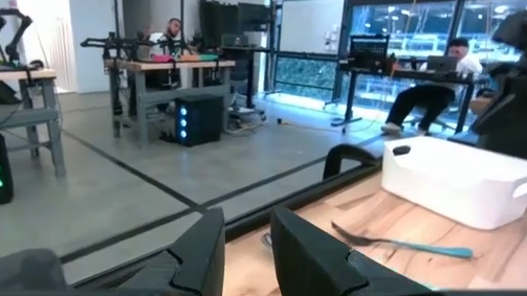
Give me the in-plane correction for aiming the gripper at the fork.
29.6 cm right and 19.3 cm down
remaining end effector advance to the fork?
26.1 cm
